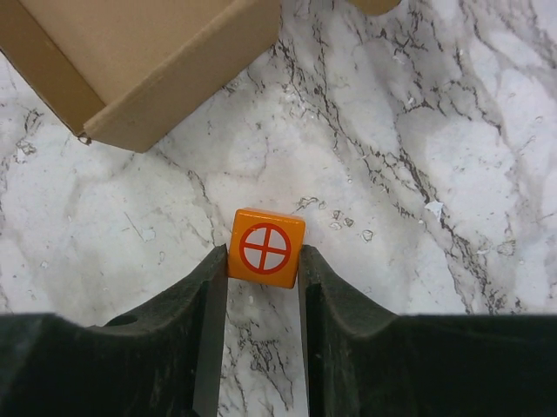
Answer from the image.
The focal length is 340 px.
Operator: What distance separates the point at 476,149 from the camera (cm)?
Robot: 17.4
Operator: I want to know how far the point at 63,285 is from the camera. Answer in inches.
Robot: 7.1
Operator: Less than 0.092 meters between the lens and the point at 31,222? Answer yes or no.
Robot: No.
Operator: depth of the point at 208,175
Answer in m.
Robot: 0.177
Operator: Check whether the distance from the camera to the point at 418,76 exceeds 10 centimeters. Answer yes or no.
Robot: Yes.
